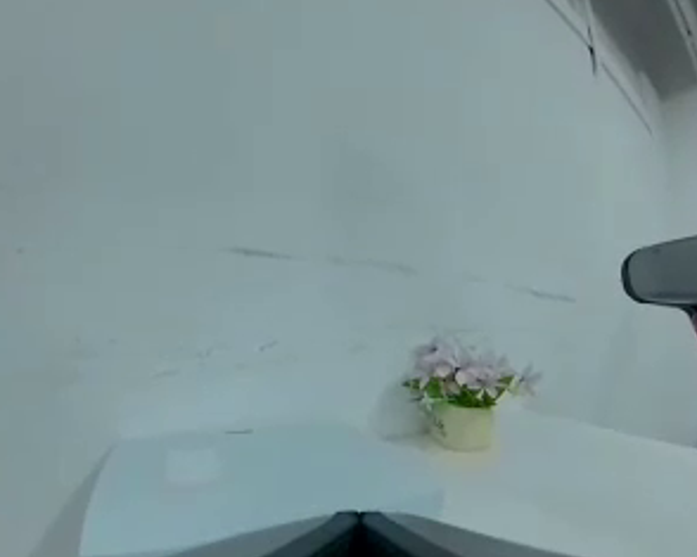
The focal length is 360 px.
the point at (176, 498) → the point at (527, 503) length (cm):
39.5
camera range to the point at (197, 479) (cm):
28.2
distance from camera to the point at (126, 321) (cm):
39.0
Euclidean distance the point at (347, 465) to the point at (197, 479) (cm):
15.3
